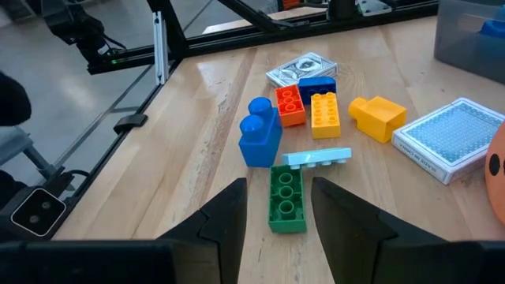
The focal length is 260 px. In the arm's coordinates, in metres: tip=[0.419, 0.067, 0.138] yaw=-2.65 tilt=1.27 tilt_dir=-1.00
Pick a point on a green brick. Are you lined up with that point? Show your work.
Green brick: pixel (286, 196)
Going straight down, the gripper lands: below the picture
Error right in the picture ~ -0.007 m
Error up in the picture ~ 0.086 m
Picture right, in the arm's axes = (cos(yaw), sin(yaw)) = (cos(-2.65), sin(-2.65)) = (-0.882, -0.472)
Picture up, in the arm's axes = (-sin(yaw), cos(yaw)) = (0.472, -0.882)
Move = error right * picture right + error up * picture up = -0.007 * (-0.882, -0.472) + 0.086 * (0.472, -0.882) = (0.047, -0.073) m
Target = tip + move = (0.419, 0.067) + (0.047, -0.073) = (0.466, -0.006) m
Length of the move = sqrt(0.047**2 + (-0.073)**2) = 0.087 m
Lined up (within 0.02 m)? 0.087 >= 0.02, so no
